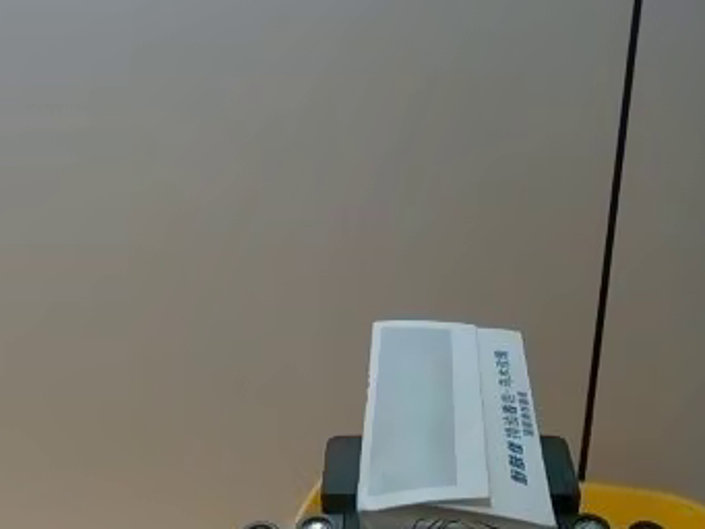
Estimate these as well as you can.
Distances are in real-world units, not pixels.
Measured point to point, pixel 317,346 and pixel 617,275 are 15.8cm apart.
Relative to the camera, pixel 96,422 sits at a depth of 43.8cm.
The range from the camera to pixel 42,317 is 42.9cm.
Pixel 317,346 appears at a camera distance of 42.4cm.
The actual distance between pixel 644,56 and pixel 619,494 is close to 22.3cm.
The distance from the camera to pixel 644,56 is 39.1cm.
Pixel 96,422 and pixel 569,368 are 25.3cm apart.
The image puts pixel 569,368 at a depth of 41.9cm.
